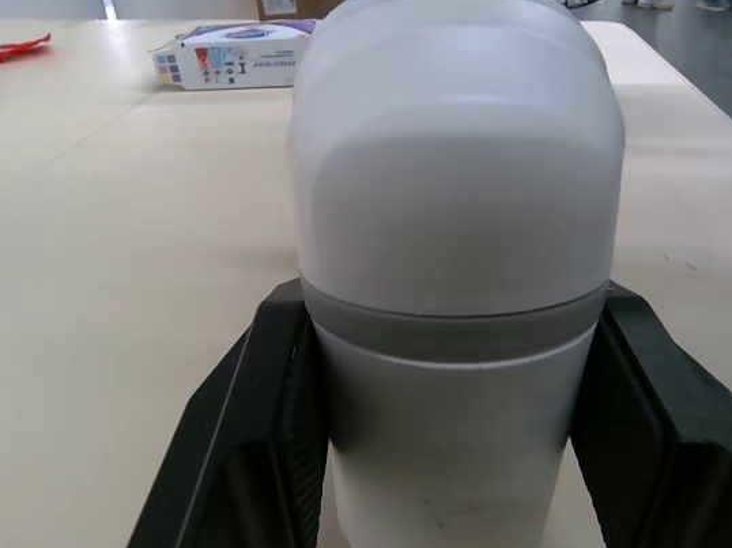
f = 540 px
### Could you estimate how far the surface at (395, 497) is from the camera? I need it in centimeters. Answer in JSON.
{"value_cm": 8}

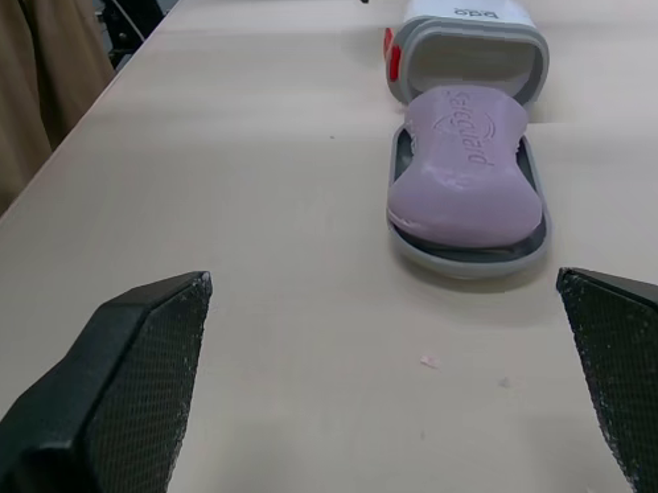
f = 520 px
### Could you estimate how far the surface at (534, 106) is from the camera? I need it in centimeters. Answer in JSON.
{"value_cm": 26}

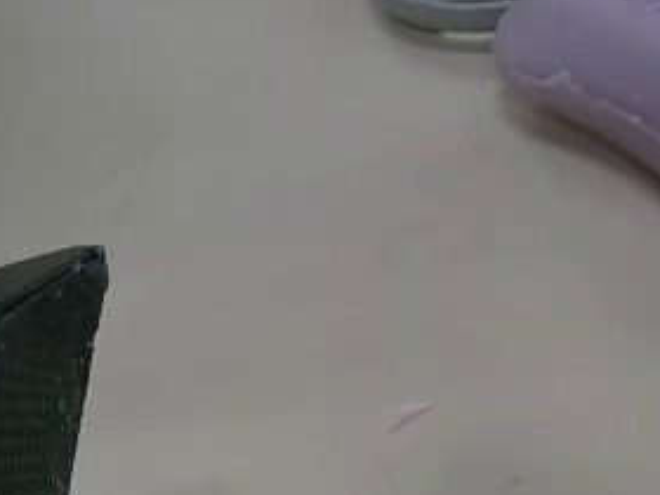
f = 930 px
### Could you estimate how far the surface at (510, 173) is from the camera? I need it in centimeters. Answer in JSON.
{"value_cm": 17}

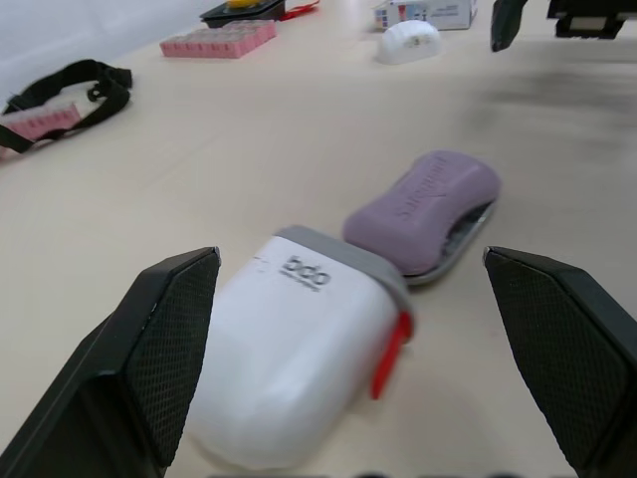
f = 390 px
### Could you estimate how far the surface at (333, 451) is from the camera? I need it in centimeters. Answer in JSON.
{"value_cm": 12}

